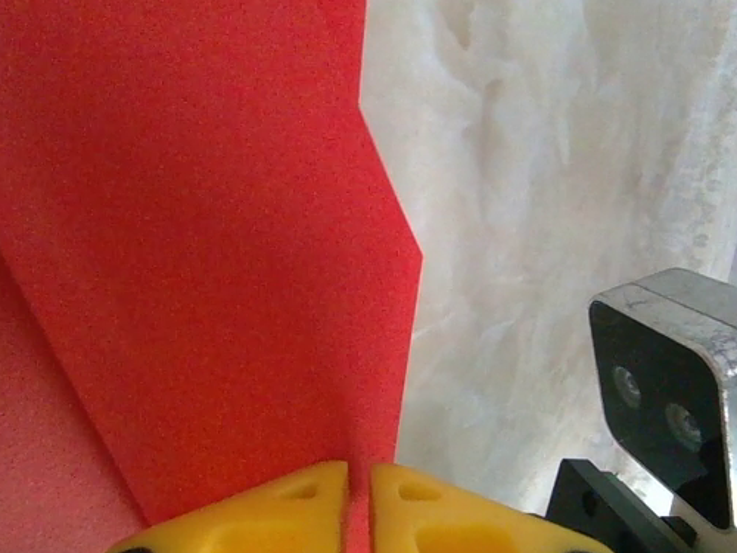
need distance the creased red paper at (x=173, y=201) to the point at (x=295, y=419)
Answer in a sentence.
Measured in 3D, the distance from the creased red paper at (x=173, y=201) to the point at (x=295, y=419) is 3.6 centimetres.
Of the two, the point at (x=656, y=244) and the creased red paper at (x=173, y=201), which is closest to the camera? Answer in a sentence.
Checking the point at (x=656, y=244) against the creased red paper at (x=173, y=201), the one with less depth is the creased red paper at (x=173, y=201).
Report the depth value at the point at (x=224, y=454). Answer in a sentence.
The depth of the point at (x=224, y=454) is 7.6 centimetres.
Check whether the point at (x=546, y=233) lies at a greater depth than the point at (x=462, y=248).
yes
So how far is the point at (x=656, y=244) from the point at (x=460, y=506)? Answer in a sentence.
The straight-line distance between the point at (x=656, y=244) and the point at (x=460, y=506) is 25.9 centimetres.
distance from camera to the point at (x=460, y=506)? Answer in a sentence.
As far as I can tell, the point at (x=460, y=506) is 7.4 centimetres from the camera.
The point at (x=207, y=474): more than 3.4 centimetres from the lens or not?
yes
